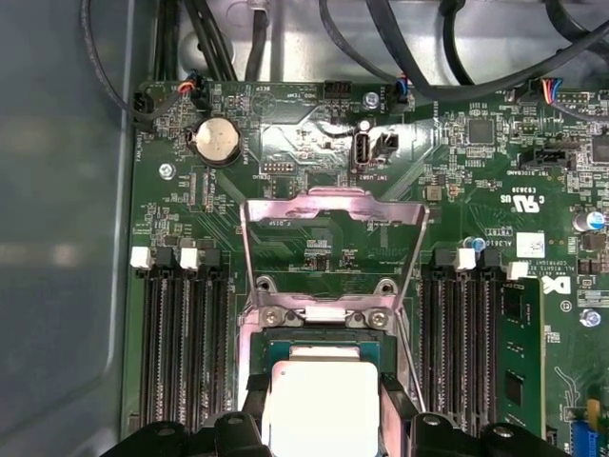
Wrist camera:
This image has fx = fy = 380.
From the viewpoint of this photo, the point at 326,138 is 176 mm away.
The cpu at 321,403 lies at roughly 149 mm from the camera.
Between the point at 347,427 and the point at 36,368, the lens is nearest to the point at 36,368.
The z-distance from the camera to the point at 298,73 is 192 mm.
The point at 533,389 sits 140 mm from the camera.
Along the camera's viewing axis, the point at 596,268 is 170 mm out.
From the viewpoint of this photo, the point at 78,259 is 139 mm away.
